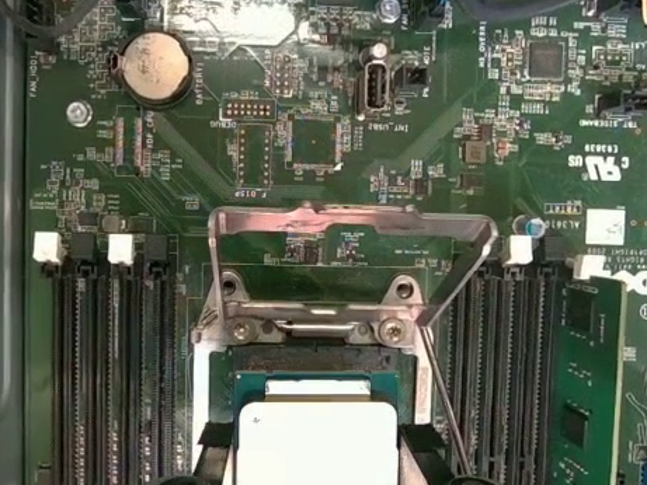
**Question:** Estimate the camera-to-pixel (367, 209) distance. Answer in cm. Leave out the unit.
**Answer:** 17.6

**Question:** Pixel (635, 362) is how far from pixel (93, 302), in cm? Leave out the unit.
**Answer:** 17.8

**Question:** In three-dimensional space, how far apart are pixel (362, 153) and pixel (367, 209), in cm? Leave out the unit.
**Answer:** 1.8

